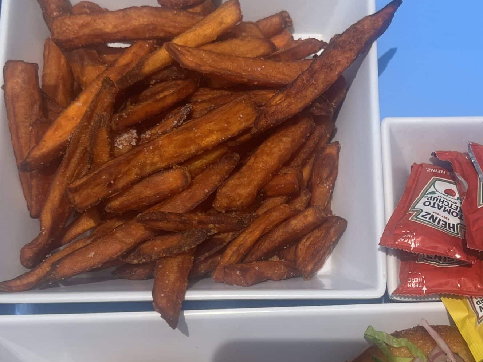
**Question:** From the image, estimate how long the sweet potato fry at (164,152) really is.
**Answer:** Looks like 7.2 cm.

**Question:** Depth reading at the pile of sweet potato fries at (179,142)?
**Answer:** Roughly 27.7 cm from the viewpoint.

